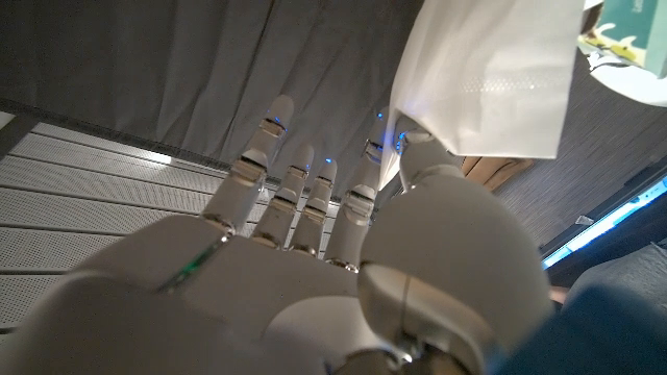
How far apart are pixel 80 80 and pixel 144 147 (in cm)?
16.7

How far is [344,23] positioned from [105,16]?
50.3 centimetres

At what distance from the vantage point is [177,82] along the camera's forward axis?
1.841 ft

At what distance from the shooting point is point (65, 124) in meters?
0.53

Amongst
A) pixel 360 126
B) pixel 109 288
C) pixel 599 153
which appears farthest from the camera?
pixel 599 153

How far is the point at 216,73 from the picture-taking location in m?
0.58

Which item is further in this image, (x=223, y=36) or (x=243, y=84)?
(x=243, y=84)

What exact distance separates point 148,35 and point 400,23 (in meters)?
0.62

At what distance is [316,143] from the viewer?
2.612 ft

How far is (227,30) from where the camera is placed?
21.08 inches

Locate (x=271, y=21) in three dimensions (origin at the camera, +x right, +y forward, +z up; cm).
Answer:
(-15.6, 55.3, 38.3)

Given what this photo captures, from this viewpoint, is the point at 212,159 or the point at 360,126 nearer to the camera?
the point at 212,159

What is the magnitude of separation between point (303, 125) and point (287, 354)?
738 millimetres

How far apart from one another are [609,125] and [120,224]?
8.600 feet

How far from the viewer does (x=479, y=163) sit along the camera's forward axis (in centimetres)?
185.4

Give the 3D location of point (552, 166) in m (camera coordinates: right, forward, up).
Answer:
(1.458, 1.577, 0.186)

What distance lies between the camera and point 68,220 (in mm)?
1023

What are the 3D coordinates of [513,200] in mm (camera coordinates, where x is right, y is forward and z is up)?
(1347, 1785, -33)

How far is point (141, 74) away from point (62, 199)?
1.00 meters

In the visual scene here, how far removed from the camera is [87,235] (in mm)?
1027

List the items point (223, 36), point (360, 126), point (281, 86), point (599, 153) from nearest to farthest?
point (223, 36)
point (281, 86)
point (360, 126)
point (599, 153)

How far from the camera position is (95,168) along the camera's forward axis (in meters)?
1.25
